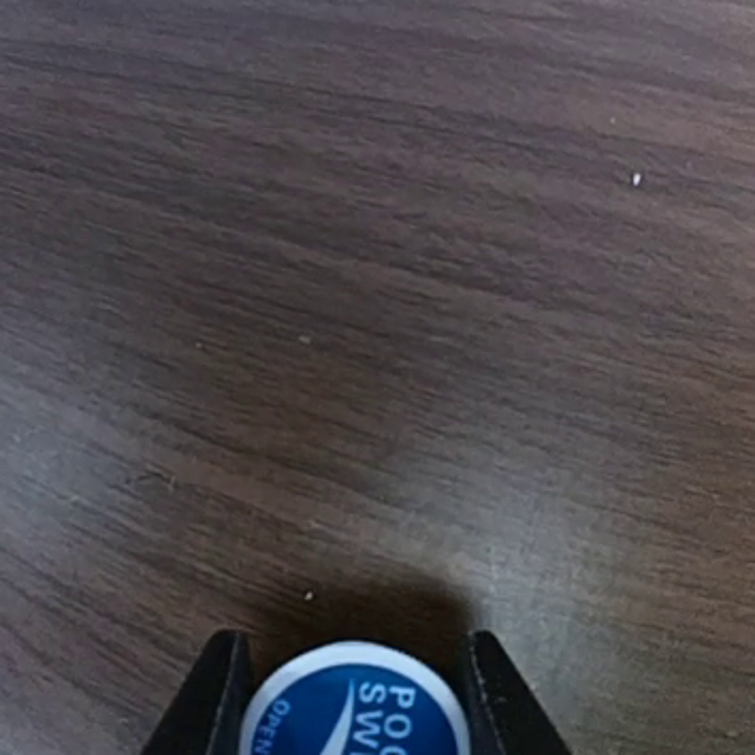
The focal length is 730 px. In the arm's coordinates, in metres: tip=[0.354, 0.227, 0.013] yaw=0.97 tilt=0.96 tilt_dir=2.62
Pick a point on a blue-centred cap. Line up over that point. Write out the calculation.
Blue-centred cap: at (355, 719)
Going straight down, the gripper lands at: (354, 671)
Gap right in the picture ~ 0.002 m
Gap up in the picture ~ -0.006 m
Picture right, in the arm's axes = (cos(yaw), sin(yaw)) = (cos(0.97), sin(0.97)) = (0.565, 0.825)
Picture up, in the arm's axes = (-sin(yaw), cos(yaw)) = (-0.825, 0.565)
Move = gap right * picture right + gap up * picture up = 0.002 * (0.565, 0.825) + (-0.006) * (-0.825, 0.565) = (0.006, -0.002) m
Goal = tip + move = (0.354, 0.227) + (0.006, -0.002) = (0.360, 0.225) m
Distance to move = sqrt(0.006**2 + (-0.002)**2) = 0.006 m
Lined up to begin with (within 0.02 m)? 0.006 < 0.02, so yes
